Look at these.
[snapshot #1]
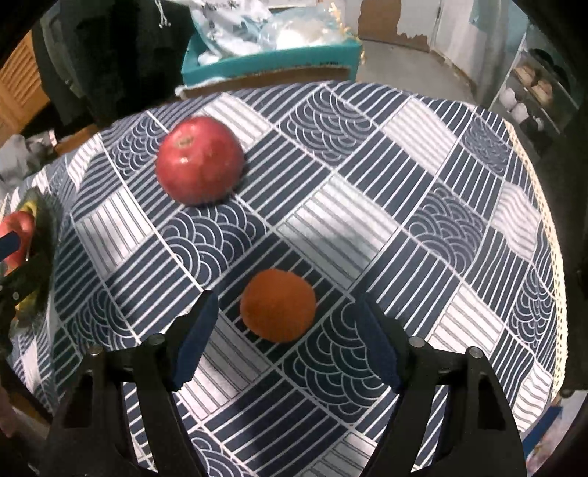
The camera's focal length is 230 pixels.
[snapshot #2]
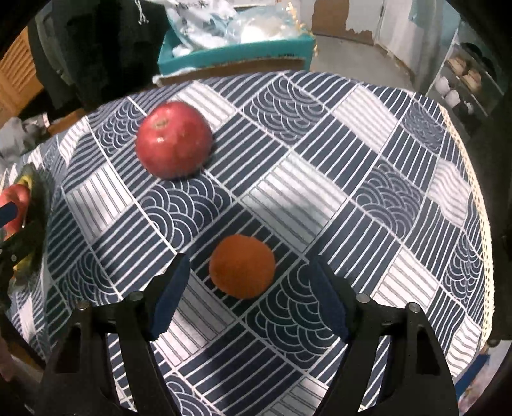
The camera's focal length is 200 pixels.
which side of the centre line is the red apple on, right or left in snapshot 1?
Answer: Left.
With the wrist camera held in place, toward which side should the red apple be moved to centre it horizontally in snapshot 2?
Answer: Right.
